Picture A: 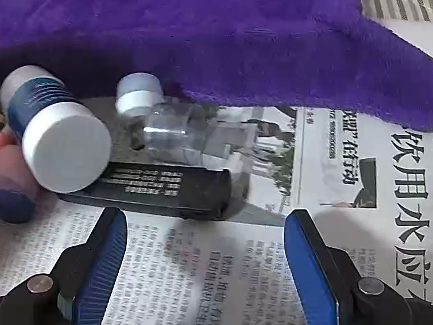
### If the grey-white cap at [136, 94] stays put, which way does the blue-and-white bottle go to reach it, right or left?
right

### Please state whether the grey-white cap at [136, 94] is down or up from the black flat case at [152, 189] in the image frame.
up

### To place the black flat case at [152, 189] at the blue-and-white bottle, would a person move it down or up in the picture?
up

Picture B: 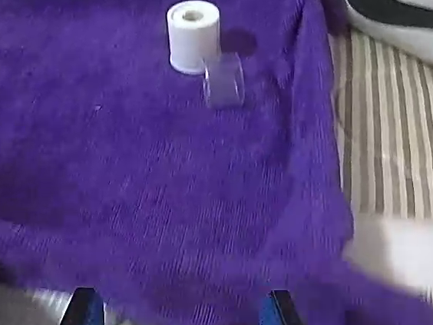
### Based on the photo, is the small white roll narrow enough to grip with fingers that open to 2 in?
yes

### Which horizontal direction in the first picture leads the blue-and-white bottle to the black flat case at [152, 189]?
right

